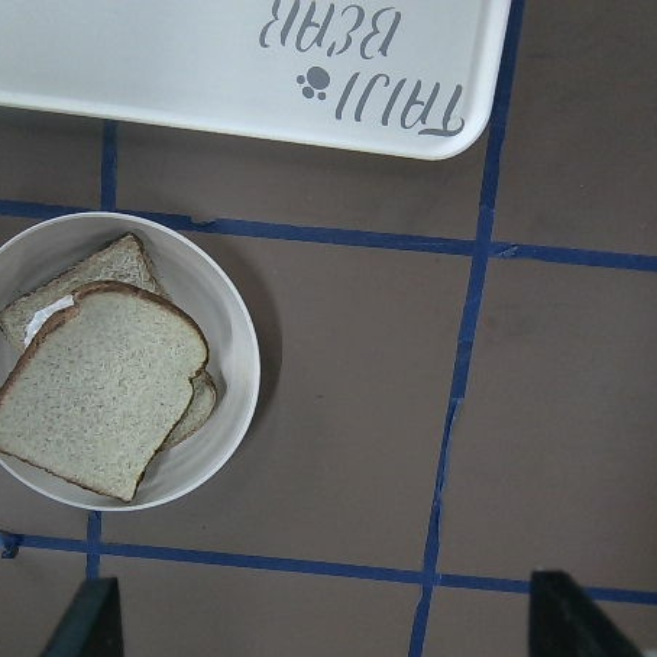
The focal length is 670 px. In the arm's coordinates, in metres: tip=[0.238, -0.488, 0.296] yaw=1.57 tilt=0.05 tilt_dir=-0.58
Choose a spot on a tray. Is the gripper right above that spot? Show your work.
Tray: pixel (394, 75)
Where the gripper would land: (300, 365)
Offset right in the picture ≈ 0.061 m
Offset up in the picture ≈ 0.183 m
Picture right, in the arm's axes = (cos(yaw), sin(yaw)) = (cos(1.57), sin(1.57)) = (0.001, 1.000)
Picture up, in the arm's axes = (-sin(yaw), cos(yaw)) = (-1.000, 0.001)
Move = offset right · picture right + offset up · picture up = 0.061 · (0.001, 1.000) + 0.183 · (-1.000, 0.001) = (-0.183, 0.061) m
Goal = tip + move = (0.238, -0.488) + (-0.183, 0.061) = (0.055, -0.427) m
Distance to move = √((-0.183)² + 0.061²) = 0.193 m
Lined up (within 0.02 m)? 0.193 ≥ 0.02, so no
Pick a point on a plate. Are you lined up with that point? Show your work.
Plate: pixel (51, 246)
Where the gripper would land: (300, 365)
Offset right in the picture ≈ -0.158 m
Offset up in the picture ≈ 0.085 m
Picture right, in the arm's axes = (cos(yaw), sin(yaw)) = (cos(1.57), sin(1.57)) = (0.001, 1.000)
Picture up, in the arm's axes = (-sin(yaw), cos(yaw)) = (-1.000, 0.001)
Move = offset right · picture right + offset up · picture up = -0.158 · (0.001, 1.000) + 0.085 · (-1.000, 0.001) = (-0.085, -0.158) m
Goal = tip + move = (0.238, -0.488) + (-0.085, -0.158) = (0.153, -0.646) m
Distance to move = √((-0.085)² + (-0.158)²) = 0.179 m
Lined up (within 0.02 m)? 0.179 ≥ 0.02, so no
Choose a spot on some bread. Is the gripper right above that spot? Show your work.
Bread: pixel (99, 390)
Where the gripper would land: (300, 365)
Offset right in the picture ≈ -0.126 m
Offset up in the picture ≈ -0.005 m
Picture right, in the arm's axes = (cos(yaw), sin(yaw)) = (cos(1.57), sin(1.57)) = (0.001, 1.000)
Picture up, in the arm's axes = (-sin(yaw), cos(yaw)) = (-1.000, 0.001)
Move = offset right · picture right + offset up · picture up = -0.126 · (0.001, 1.000) + (-0.005) · (-1.000, 0.001) = (0.005, -0.126) m
Goal = tip + move = (0.238, -0.488) + (0.005, -0.126) = (0.243, -0.614) m
Distance to move = √(0.005² + (-0.126)²) = 0.126 m
Lined up (within 0.02 m)? 0.126 ≥ 0.02, so no
